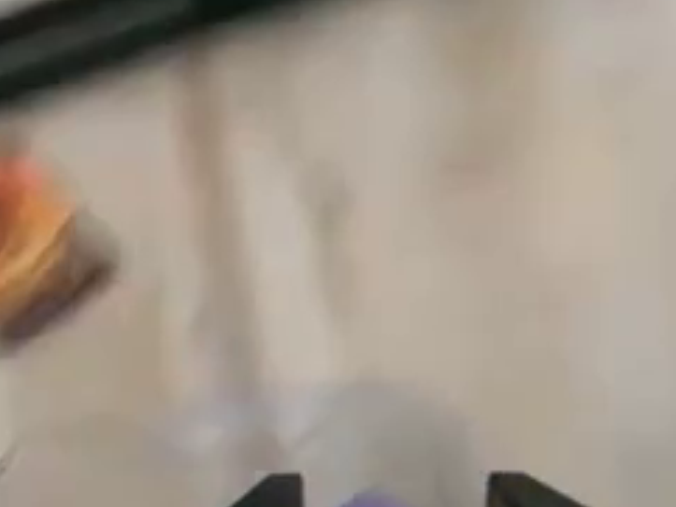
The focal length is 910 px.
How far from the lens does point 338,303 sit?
44.6 cm

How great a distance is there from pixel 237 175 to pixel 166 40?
0.12 metres

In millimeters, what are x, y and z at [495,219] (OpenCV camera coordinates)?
(77, -16, 455)

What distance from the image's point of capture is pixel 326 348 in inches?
17.07

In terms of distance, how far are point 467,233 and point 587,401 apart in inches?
4.14

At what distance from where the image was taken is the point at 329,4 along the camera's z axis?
563 millimetres

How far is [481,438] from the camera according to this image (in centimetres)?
39.3

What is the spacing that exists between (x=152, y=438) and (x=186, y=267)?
9.6 centimetres

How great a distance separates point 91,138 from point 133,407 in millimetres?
186

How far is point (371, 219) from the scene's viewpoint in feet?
1.54

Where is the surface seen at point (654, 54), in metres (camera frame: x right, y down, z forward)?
(0.164, -0.102, 0.490)

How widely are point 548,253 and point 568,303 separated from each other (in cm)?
2.9

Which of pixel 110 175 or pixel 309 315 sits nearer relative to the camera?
pixel 309 315

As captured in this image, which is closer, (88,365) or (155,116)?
(88,365)

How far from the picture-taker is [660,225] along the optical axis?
0.43m

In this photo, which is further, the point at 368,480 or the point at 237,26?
the point at 237,26

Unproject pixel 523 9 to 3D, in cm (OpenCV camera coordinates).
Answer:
(10.2, -13.4, 52.7)

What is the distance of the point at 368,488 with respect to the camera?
39.0cm

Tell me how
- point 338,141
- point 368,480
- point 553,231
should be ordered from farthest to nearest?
point 338,141
point 553,231
point 368,480

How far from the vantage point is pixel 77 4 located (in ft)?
1.93

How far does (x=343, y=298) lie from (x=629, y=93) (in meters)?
0.18

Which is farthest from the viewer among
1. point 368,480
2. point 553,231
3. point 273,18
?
point 273,18

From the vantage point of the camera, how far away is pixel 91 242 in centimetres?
49.4
